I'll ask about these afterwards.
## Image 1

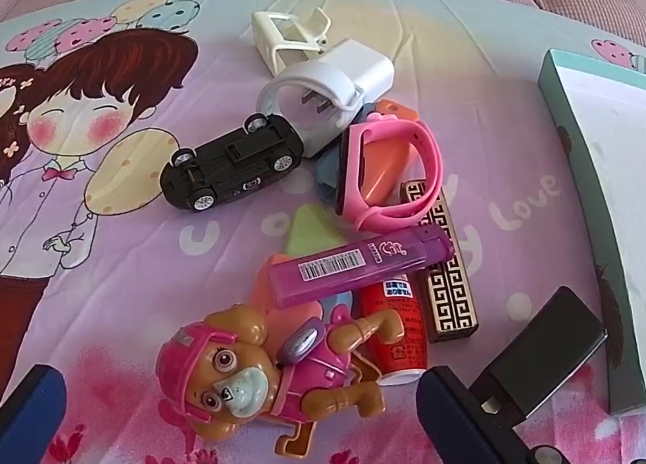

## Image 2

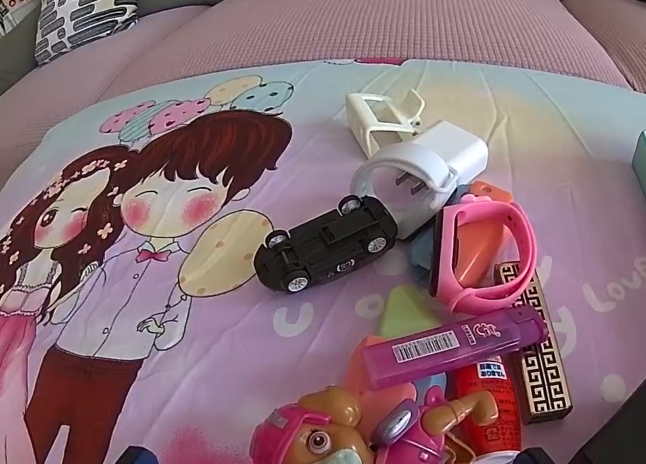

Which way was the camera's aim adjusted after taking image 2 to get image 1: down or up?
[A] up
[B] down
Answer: B
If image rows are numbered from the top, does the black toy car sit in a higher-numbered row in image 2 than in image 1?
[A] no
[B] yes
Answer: B
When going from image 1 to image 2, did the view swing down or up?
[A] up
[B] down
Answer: A
